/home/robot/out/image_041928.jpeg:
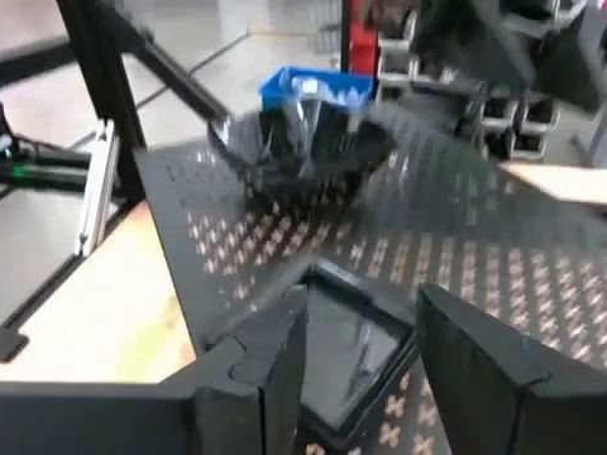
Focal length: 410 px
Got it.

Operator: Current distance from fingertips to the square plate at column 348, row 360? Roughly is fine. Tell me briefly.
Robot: The square plate at column 348, row 360 is 6 centimeters away.
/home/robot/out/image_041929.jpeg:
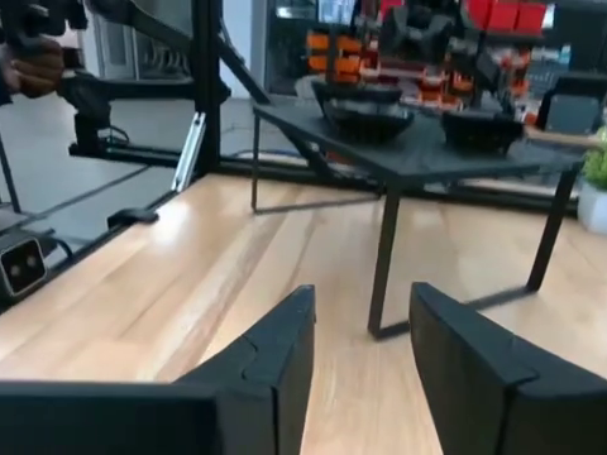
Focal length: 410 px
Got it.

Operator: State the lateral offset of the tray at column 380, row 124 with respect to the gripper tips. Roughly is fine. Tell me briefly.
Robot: It comes to 5 centimeters to the right.
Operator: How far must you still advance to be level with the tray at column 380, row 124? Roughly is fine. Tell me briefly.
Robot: It's 31 centimeters.
